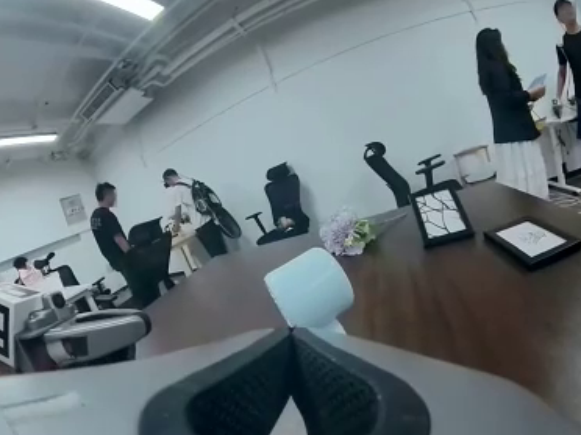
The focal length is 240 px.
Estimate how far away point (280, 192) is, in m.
2.783
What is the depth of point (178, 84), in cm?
312.3
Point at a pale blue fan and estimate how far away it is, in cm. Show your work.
Pixel: (311, 286)
Edge pixels: (283, 316), (348, 279)
Size in pixels = √((348 - 283)² + (316 - 279)²) = 75 px
Actual size ≈ 5.7 cm
Distance = focal length · actual size / size in pixels = 240 · 5.7 / 75 = 18.2 cm
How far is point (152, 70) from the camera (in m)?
2.542
